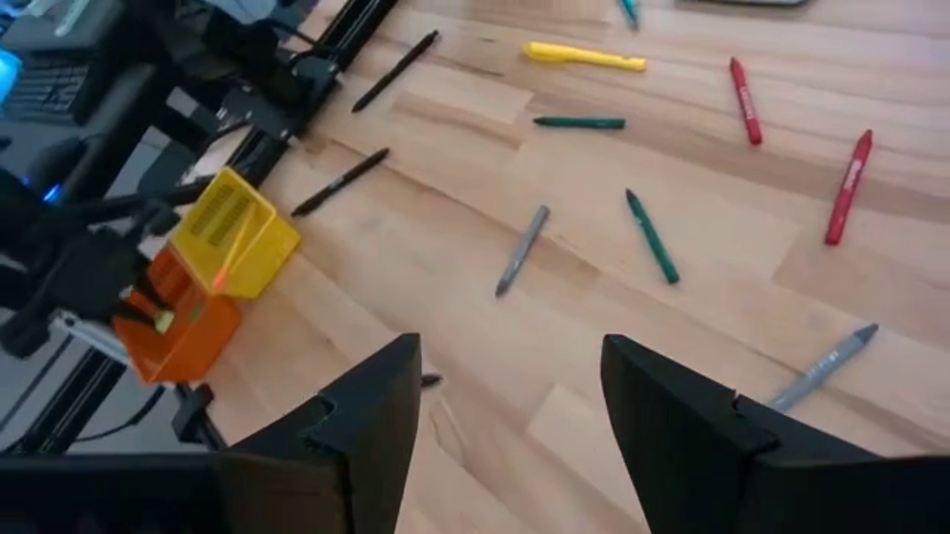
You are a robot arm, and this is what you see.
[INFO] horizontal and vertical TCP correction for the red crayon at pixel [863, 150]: right 253 mm; up 19 mm
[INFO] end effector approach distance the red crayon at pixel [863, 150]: 233 mm
